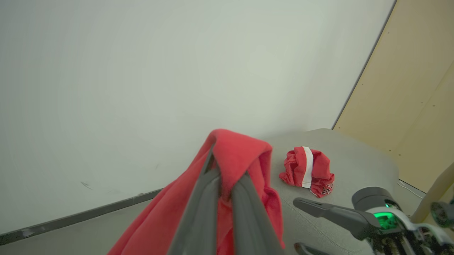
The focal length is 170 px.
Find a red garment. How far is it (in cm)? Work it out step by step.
Position in the image: (306, 174)
Edge pixels: (303, 187), (319, 150)
Apparent size = √((319 − 303)² + (187 − 150)²) = 40 px
True size ≈ 13.1 cm
Distance from the camera = focal length × true size / apparent size = 170 × 13.1 / 40 = 55.7 cm
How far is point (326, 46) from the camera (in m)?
1.157
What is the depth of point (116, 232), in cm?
68.7
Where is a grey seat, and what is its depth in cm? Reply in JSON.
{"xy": [363, 167], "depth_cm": 84.2}
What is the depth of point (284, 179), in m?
0.601
